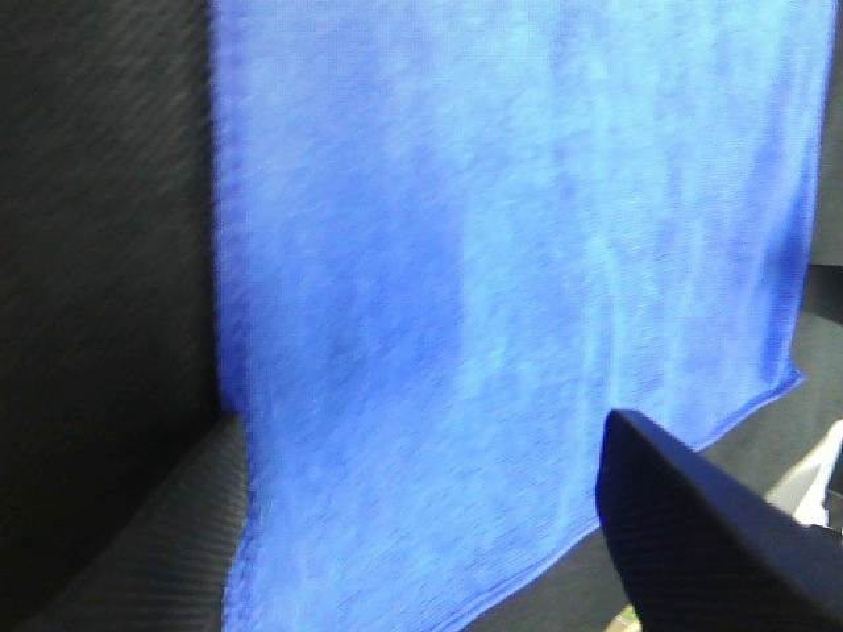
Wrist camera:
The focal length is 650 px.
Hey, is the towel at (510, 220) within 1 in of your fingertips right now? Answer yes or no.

No

